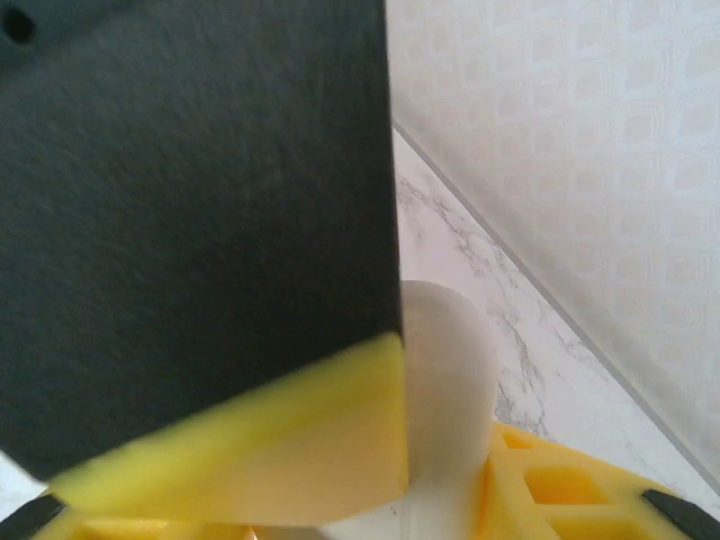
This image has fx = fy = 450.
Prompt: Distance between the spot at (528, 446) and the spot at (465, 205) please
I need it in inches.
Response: Approximately 20.8 inches.

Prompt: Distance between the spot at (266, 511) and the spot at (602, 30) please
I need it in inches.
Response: Approximately 19.6 inches.

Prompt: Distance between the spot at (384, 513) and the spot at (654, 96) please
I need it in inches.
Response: Approximately 18.3 inches.

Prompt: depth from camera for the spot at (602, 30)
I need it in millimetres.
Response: Approximately 411 millimetres.

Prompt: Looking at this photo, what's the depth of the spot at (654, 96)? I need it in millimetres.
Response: Approximately 397 millimetres.

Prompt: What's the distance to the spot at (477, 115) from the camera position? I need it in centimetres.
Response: Approximately 55.1 centimetres.

